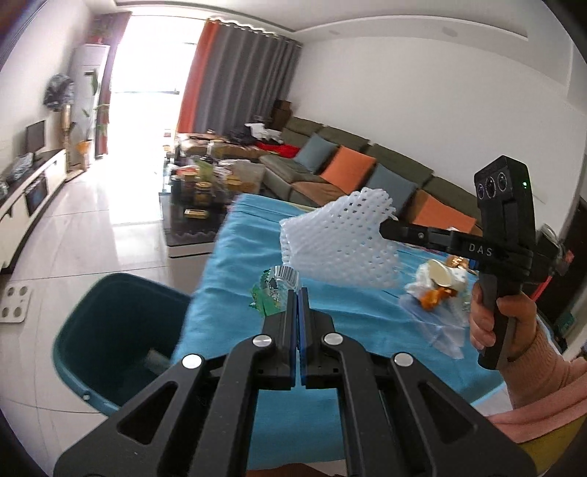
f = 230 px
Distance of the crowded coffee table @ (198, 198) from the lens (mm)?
It's roughly 1004 millimeters from the lens.
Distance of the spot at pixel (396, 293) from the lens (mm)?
It's roughly 317 millimeters from the lens.
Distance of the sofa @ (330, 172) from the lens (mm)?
It's roughly 2054 millimeters from the lens.
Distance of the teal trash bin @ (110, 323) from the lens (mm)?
It's roughly 237 millimeters from the lens.
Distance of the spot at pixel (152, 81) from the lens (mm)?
It's roughly 2235 millimeters from the lens.
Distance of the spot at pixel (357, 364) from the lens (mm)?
It's roughly 63 millimeters from the lens.
